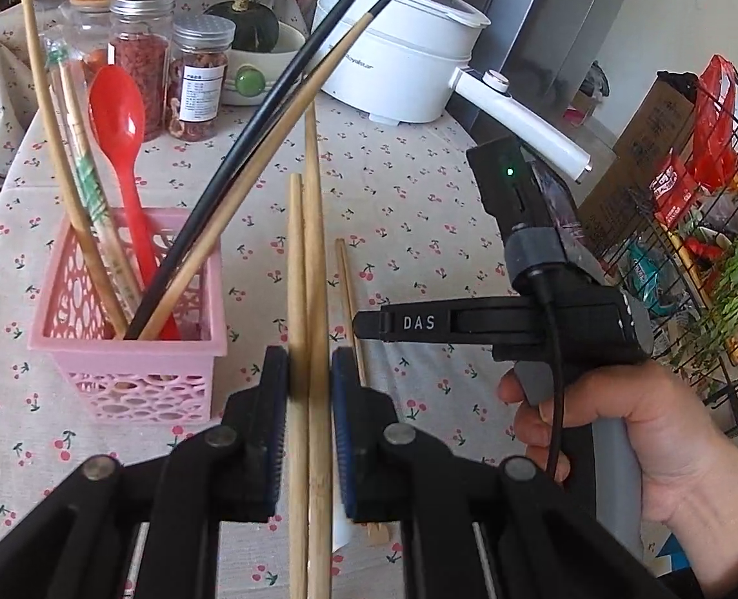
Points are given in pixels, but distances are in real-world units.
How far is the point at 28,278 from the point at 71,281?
0.12 metres

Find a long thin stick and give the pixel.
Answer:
(32,48)

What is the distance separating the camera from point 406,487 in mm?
71

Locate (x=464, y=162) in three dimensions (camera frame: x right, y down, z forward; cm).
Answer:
(13.3, -18.0, 50.1)

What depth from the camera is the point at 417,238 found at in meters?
0.37

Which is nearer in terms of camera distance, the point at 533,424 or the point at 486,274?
the point at 533,424

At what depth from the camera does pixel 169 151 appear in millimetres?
320

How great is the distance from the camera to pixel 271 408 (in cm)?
8.8

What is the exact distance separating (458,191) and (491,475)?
41.6 centimetres

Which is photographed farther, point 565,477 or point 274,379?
point 565,477

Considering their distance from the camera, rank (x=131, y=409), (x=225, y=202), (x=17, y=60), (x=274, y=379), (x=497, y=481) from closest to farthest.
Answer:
(x=497, y=481), (x=274, y=379), (x=225, y=202), (x=131, y=409), (x=17, y=60)

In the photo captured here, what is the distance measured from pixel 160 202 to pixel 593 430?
1.084ft

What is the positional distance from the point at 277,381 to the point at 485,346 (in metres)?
0.25

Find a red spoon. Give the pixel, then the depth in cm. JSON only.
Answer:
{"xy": [119, 126], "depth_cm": 13.6}

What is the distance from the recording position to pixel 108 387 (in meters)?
0.15

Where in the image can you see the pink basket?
(132, 364)

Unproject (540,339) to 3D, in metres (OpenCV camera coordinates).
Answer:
(0.070, 0.017, 0.151)

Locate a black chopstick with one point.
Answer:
(261, 113)

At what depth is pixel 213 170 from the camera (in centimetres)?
32.6

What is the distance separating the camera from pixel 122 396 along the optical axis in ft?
0.52

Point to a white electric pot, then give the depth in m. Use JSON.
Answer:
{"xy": [397, 48], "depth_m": 0.390}

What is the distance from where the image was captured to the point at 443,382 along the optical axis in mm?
284
